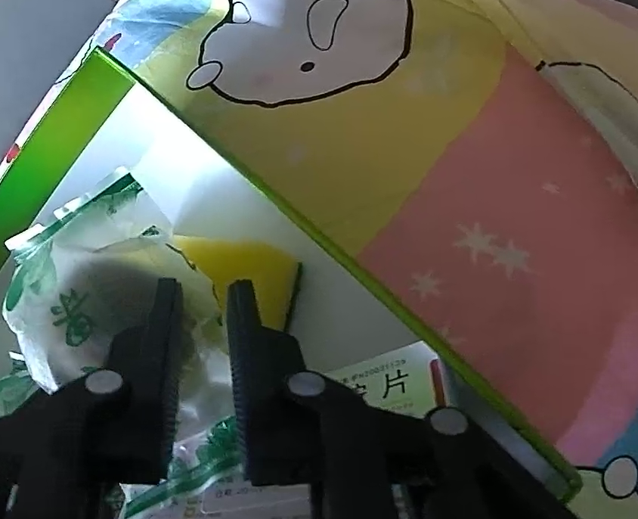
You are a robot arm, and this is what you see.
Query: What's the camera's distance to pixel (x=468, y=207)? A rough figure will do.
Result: That's 17 cm.
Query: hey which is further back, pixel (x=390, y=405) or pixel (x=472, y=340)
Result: Pixel (x=472, y=340) is more distant.
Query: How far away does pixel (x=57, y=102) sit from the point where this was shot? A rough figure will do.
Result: 20 cm, roughly.
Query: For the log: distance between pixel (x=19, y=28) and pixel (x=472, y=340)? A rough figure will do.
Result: Roughly 52 cm in a straight line.
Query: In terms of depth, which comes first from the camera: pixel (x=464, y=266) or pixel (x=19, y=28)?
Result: Pixel (x=464, y=266), by the look of it.
